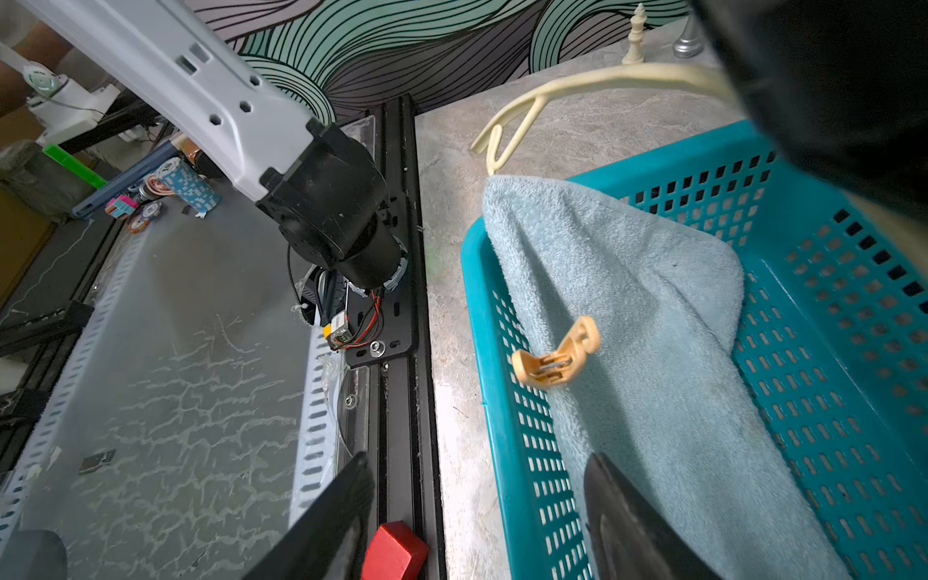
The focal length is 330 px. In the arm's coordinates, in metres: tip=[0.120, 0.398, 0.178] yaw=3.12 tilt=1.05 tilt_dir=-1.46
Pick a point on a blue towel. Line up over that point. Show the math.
Blue towel: pixel (655, 405)
Where the gripper would land: (509, 487)
Offset right in the picture ≈ 0.091 m
Offset up in the picture ≈ 0.047 m
Picture right, in the arm's axes = (cos(yaw), sin(yaw)) = (cos(3.12), sin(3.12)) = (-1.000, 0.022)
Picture up, in the arm's axes = (-sin(yaw), cos(yaw)) = (-0.022, -1.000)
Move = offset right · picture right + offset up · picture up = 0.091 · (-1.000, 0.022) + 0.047 · (-0.022, -1.000) = (-0.092, -0.045) m
Goal = tip + move = (0.120, 0.398) + (-0.092, -0.045) = (0.028, 0.353) m
Length of the move = √((-0.092)² + (-0.045)²) = 0.102 m
Lined up before moving (within 0.02 m)? 0.102 ≥ 0.02, so no
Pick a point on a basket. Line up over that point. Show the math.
Basket: pixel (829, 357)
Where the gripper would land: (509, 487)
Offset right in the picture ≈ 0.212 m
Offset up in the picture ≈ 0.075 m
Picture right, in the arm's axes = (cos(yaw), sin(yaw)) = (cos(3.12), sin(3.12)) = (-1.000, 0.022)
Picture up, in the arm's axes = (-sin(yaw), cos(yaw)) = (-0.022, -1.000)
Move = offset right · picture right + offset up · picture up = 0.212 · (-1.000, 0.022) + 0.075 · (-0.022, -1.000) = (-0.214, -0.070) m
Goal = tip + move = (0.120, 0.398) + (-0.214, -0.070) = (-0.094, 0.328) m
Length of the move = √((-0.214)² + (-0.070)²) = 0.225 m
Lined up before moving (within 0.02 m)? 0.225 ≥ 0.02, so no
